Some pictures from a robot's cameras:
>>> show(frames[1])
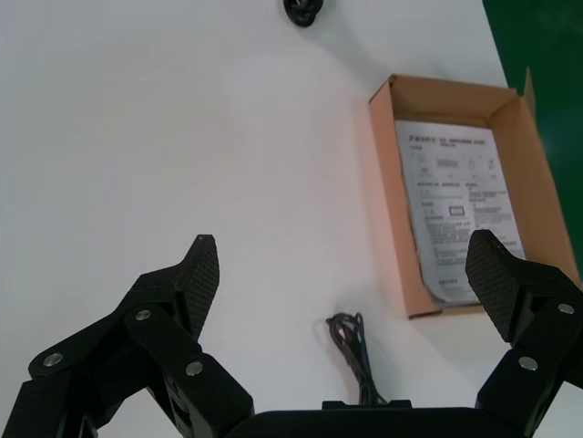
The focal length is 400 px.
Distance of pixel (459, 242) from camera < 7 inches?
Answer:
No.
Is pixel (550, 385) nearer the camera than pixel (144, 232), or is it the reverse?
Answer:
pixel (550, 385)
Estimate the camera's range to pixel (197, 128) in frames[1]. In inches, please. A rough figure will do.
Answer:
15
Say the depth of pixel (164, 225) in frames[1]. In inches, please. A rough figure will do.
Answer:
14
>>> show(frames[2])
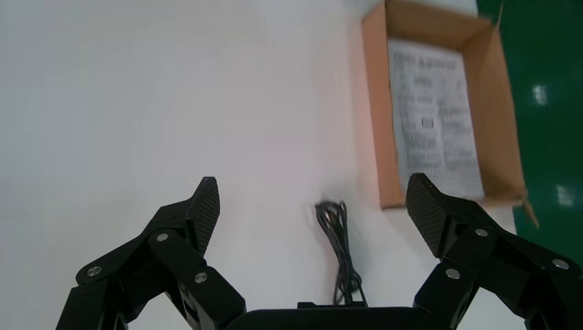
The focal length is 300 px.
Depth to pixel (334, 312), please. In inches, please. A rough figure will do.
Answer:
3
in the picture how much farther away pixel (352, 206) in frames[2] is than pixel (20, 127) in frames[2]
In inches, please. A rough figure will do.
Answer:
4
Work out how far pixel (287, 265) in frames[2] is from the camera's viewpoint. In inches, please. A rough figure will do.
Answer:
12
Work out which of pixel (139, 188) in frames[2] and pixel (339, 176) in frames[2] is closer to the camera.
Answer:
pixel (139, 188) in frames[2]
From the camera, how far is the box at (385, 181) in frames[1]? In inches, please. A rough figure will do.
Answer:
17
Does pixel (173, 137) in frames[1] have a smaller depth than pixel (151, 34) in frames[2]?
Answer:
No.
